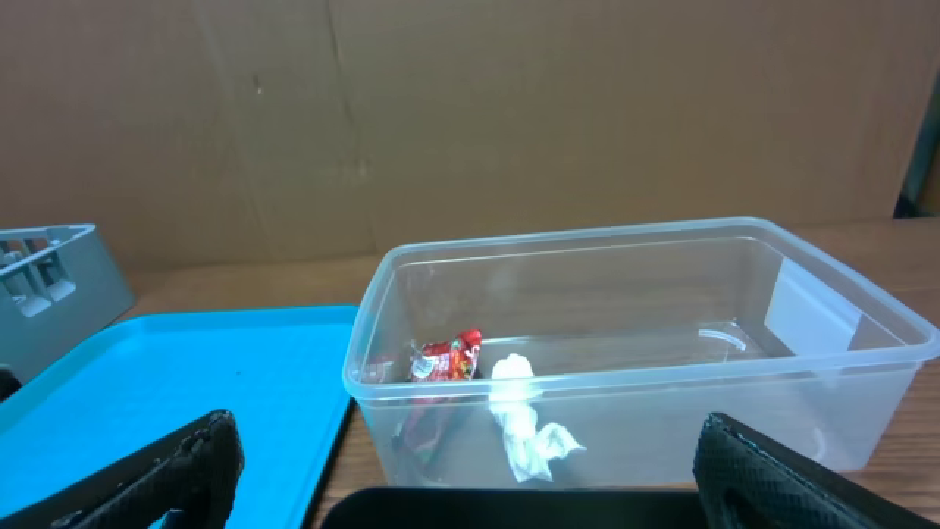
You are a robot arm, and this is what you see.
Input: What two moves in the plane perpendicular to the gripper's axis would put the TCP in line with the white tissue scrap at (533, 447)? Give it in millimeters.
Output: The gripper should go 39 mm right and 144 mm down.
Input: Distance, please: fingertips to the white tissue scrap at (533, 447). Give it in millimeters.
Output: Something like 203 mm.
